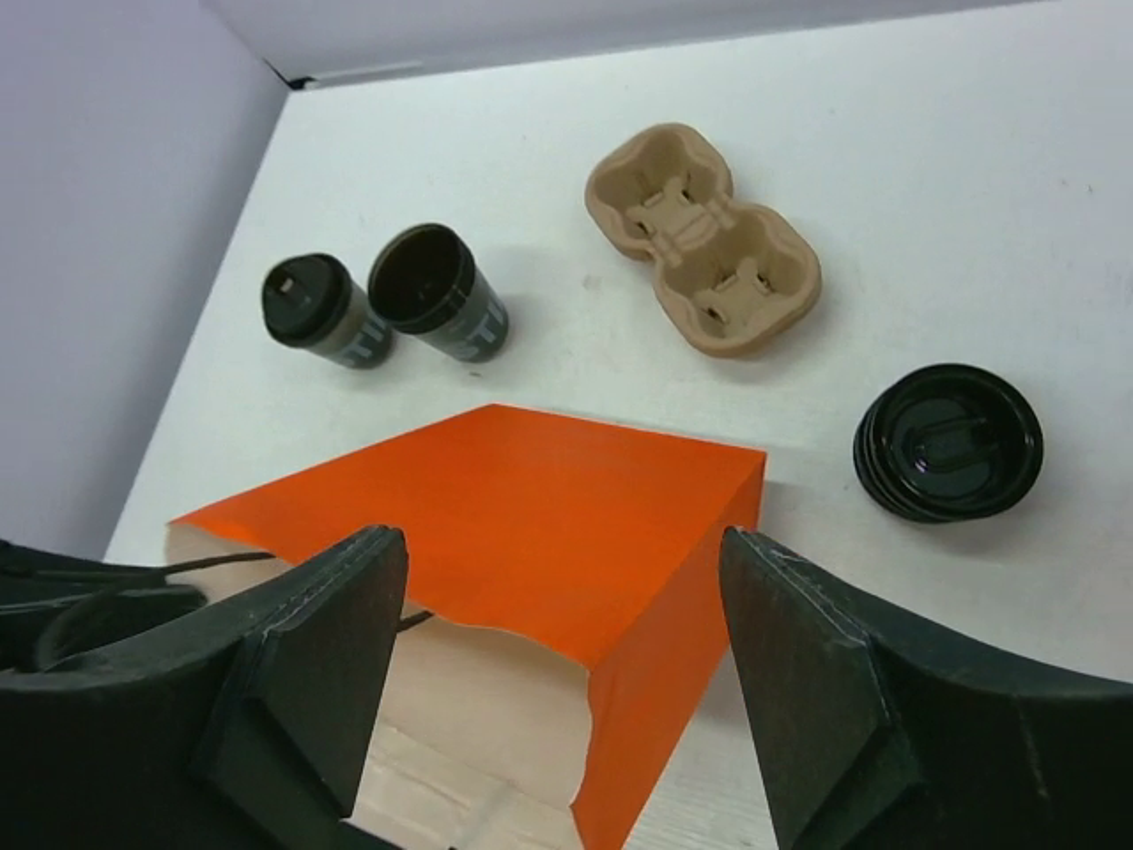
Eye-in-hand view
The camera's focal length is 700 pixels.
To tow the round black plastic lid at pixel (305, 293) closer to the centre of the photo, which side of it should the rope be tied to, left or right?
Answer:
Right.
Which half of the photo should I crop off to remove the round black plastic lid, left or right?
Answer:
Left.
